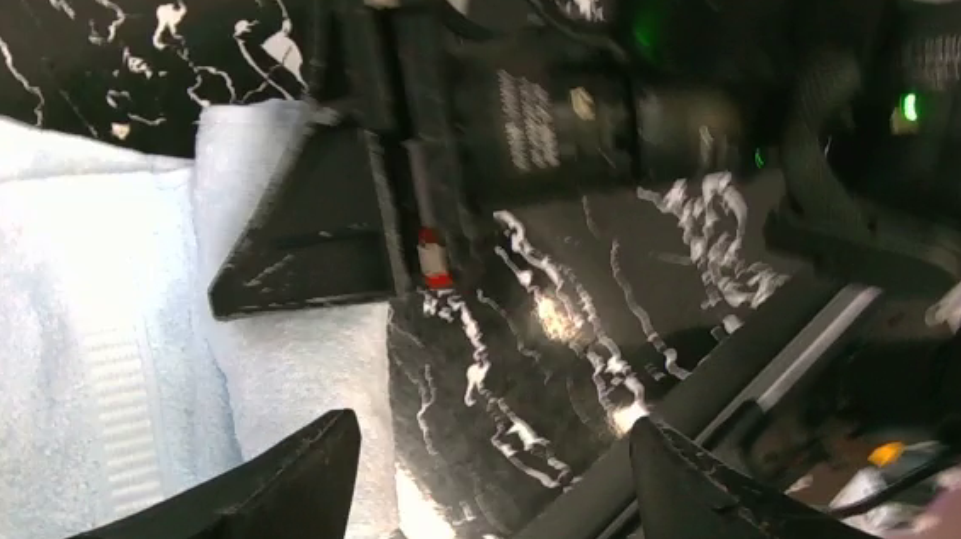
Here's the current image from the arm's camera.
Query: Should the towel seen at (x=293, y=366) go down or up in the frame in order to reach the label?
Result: up
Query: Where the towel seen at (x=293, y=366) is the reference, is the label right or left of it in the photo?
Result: right
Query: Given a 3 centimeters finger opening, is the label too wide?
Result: nope
